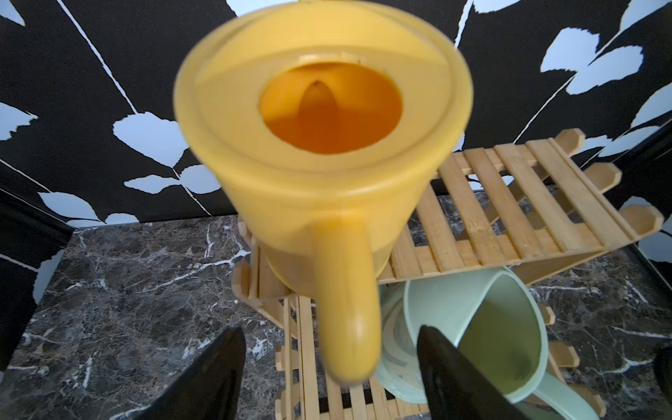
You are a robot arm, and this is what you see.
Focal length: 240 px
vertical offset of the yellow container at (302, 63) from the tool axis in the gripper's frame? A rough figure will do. 9 cm up
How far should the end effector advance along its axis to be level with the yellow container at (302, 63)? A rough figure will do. 3 cm
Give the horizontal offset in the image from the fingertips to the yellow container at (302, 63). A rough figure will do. 1 cm to the left
